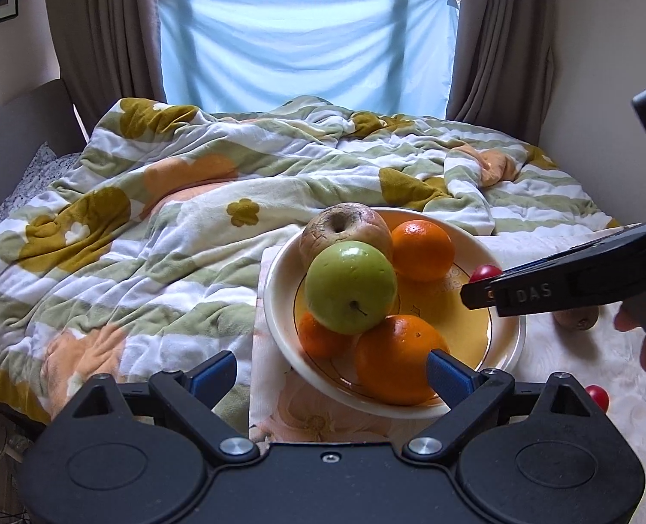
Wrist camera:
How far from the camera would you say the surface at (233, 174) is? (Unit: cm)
73.6cm
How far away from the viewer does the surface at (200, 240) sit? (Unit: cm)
56.7cm
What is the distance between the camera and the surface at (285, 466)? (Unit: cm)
5.4cm
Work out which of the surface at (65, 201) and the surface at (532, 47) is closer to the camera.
the surface at (65, 201)
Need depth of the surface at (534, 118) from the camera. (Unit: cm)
110.6cm
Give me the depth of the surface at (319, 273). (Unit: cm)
16.9cm
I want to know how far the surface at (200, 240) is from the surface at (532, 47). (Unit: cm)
148.5cm
